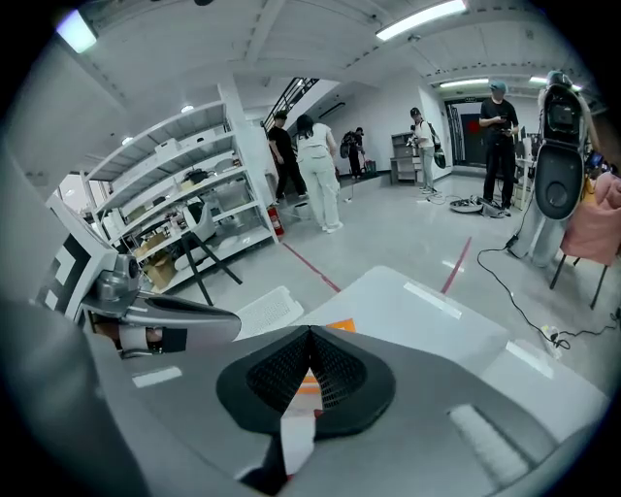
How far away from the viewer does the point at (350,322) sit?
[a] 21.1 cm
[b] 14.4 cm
a
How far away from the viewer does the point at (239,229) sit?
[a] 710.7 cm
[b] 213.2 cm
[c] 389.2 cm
b
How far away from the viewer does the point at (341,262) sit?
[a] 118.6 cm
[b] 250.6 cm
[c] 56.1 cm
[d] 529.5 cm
a
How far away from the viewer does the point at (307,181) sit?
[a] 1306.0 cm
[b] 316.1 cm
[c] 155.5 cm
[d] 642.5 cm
c
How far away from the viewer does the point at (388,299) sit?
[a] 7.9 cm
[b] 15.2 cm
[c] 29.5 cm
c
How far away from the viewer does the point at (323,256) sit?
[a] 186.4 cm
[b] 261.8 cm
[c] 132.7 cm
c
